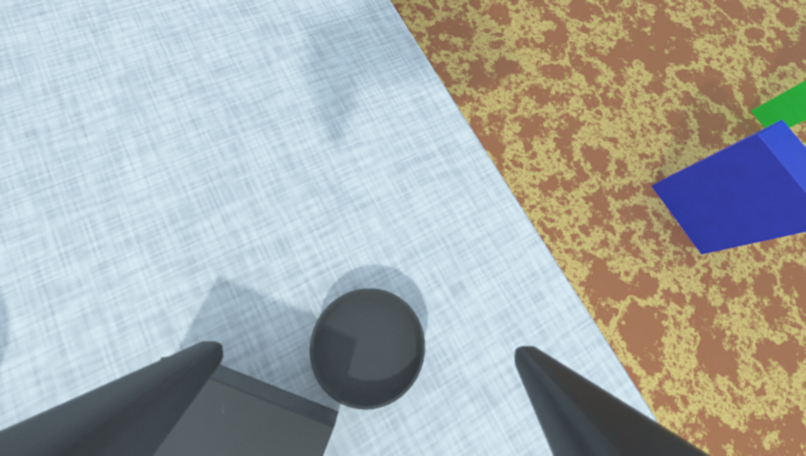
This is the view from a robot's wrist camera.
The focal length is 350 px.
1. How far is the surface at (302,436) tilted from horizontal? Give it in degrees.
0
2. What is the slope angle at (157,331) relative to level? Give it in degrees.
0
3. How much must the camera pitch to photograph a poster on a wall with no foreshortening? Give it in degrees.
73
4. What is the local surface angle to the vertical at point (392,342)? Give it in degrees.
90
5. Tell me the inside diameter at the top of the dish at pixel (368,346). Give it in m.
0.05
